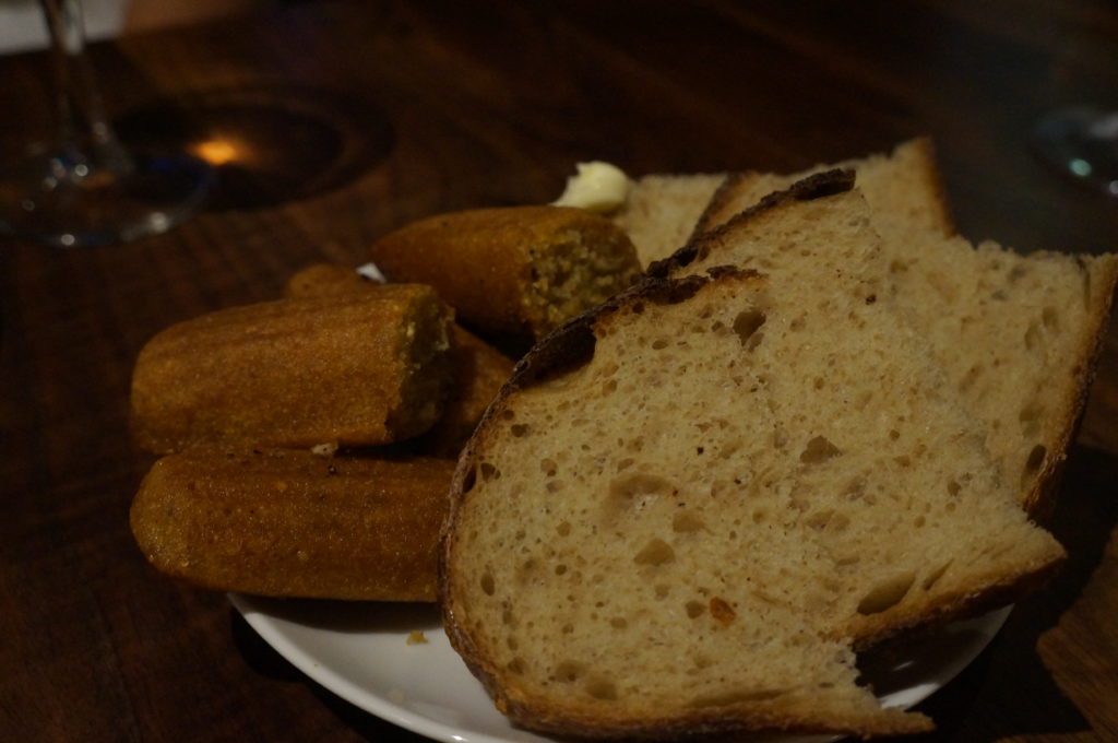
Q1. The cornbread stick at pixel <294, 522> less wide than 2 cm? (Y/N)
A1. N

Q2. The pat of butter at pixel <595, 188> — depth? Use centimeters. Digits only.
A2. 46.6

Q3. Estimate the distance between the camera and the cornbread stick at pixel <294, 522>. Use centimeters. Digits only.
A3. 34.2

